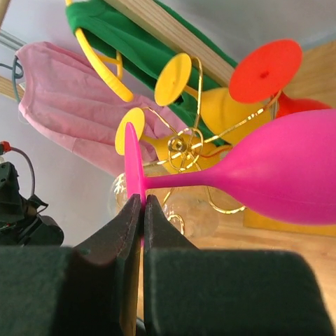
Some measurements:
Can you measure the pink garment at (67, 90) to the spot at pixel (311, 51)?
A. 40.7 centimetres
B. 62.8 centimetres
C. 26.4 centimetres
B
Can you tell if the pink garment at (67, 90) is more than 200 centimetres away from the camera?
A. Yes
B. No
B
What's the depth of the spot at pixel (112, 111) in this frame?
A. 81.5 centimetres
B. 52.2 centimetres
A
